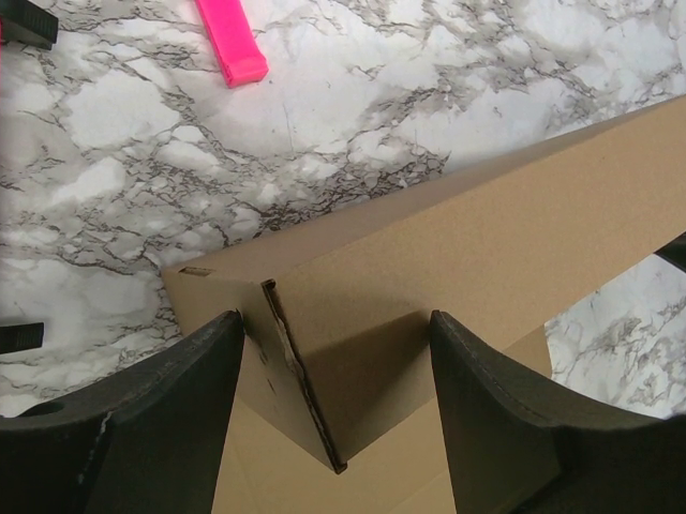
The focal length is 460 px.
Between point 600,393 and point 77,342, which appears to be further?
point 600,393

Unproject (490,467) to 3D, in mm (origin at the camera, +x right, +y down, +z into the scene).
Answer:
(27, 39, 84)

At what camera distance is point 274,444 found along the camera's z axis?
0.316 metres

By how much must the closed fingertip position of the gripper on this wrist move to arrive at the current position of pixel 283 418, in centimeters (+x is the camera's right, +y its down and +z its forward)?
(-1.7, 3.3, 0.4)

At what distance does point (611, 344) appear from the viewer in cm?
52.4

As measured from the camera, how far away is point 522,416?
6.8 centimetres

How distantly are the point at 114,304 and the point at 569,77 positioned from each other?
1.528 feet

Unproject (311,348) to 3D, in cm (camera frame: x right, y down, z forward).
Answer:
(-0.8, 2.5, 12.6)

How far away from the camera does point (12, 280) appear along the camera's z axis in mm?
243

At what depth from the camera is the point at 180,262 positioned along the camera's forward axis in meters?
0.283

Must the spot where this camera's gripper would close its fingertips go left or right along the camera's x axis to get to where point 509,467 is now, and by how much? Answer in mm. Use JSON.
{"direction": "right", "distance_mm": 30}

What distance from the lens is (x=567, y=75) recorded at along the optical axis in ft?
1.526

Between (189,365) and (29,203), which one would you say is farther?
(29,203)

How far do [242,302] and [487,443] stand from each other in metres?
0.084

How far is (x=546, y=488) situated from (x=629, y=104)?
0.593m

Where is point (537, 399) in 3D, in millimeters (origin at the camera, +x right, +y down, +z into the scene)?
(33, 24, 77)

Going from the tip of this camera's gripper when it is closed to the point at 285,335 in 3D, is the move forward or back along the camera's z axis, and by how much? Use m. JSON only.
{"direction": "back", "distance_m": 0.025}

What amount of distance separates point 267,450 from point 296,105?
23.5 cm

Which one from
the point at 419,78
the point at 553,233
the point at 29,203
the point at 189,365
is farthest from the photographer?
the point at 419,78

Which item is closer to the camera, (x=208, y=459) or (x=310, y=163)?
(x=208, y=459)

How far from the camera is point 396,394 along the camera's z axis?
0.458ft

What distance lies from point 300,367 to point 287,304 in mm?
17

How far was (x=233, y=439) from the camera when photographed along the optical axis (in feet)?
0.990

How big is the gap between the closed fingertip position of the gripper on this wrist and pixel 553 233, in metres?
0.091

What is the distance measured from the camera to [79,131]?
0.255 metres

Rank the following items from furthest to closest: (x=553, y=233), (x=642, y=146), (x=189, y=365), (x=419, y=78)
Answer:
1. (x=419, y=78)
2. (x=642, y=146)
3. (x=553, y=233)
4. (x=189, y=365)

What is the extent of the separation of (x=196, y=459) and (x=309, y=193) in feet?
0.783
